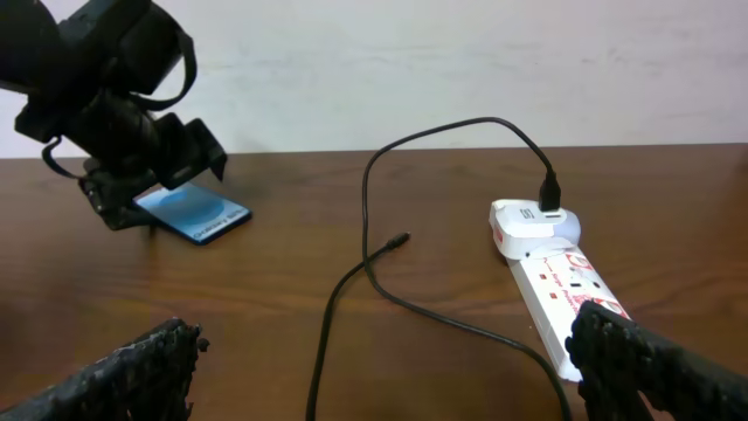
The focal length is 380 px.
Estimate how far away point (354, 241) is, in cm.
40.7
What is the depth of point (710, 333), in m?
0.289
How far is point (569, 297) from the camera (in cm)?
29.3
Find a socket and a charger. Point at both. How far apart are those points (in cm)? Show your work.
Socket: at (561, 275), depth ~ 31.2 cm
Charger: at (537, 228), depth ~ 32.7 cm
Difference across the image ~ 4.0 cm
Depth difference = 32.7 - 31.2 = 1.5 cm
Distance = sqrt(difference across the image**2 + depth difference**2) = sqrt(4.0**2 + 1.5**2) = 4.3 cm
